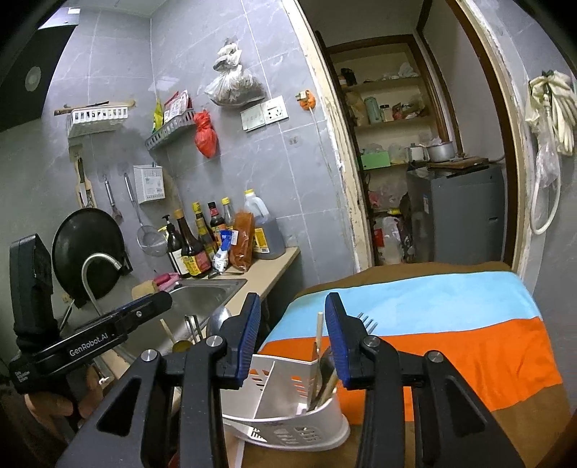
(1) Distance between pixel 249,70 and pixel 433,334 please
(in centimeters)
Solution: 89.2cm
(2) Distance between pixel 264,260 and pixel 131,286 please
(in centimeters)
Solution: 54.0cm
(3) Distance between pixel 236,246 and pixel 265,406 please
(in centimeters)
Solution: 62.8cm
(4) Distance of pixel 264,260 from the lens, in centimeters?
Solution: 79.0cm
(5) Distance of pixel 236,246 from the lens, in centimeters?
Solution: 75.7cm
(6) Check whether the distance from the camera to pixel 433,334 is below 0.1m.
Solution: No
